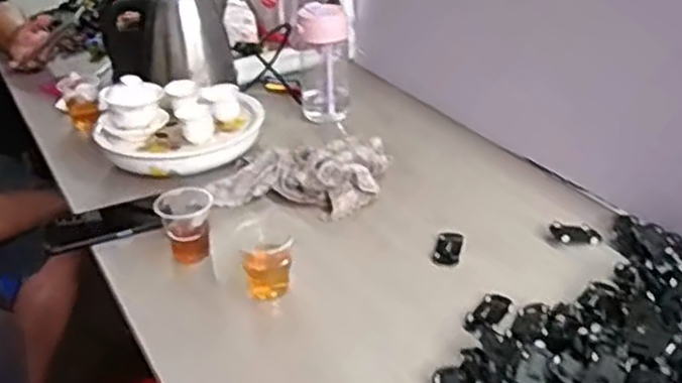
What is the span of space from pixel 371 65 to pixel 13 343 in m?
0.787

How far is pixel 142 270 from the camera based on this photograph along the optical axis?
864 mm

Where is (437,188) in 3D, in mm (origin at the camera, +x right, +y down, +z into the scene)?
(133, -3, 1008)

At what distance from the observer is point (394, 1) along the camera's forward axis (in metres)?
1.322

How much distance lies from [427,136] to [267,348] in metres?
0.557

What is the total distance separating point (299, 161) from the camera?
1.015 metres

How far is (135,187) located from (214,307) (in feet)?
0.968

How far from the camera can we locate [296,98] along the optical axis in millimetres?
1232

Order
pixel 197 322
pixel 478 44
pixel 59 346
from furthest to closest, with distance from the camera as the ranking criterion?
pixel 59 346 > pixel 478 44 > pixel 197 322

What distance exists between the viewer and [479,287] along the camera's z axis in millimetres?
807

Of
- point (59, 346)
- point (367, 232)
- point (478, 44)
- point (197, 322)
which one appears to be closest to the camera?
point (197, 322)

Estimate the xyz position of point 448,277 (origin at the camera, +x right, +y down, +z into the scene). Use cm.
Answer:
(12.2, 9.8, 83.3)

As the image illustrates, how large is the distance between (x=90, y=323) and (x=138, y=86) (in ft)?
1.933

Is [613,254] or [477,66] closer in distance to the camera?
[613,254]

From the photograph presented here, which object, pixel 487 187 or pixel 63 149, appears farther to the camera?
pixel 63 149

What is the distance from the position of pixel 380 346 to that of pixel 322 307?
9.1 cm

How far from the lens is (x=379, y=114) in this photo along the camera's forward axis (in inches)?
51.83

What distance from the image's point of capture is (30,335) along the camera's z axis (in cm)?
146.4

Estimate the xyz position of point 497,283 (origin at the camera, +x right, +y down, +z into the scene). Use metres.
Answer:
(0.174, 0.102, 0.811)

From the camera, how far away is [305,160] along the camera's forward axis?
39.75 inches

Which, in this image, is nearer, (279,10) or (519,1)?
(519,1)

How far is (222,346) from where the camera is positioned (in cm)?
75.7

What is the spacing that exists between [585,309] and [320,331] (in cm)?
27.1
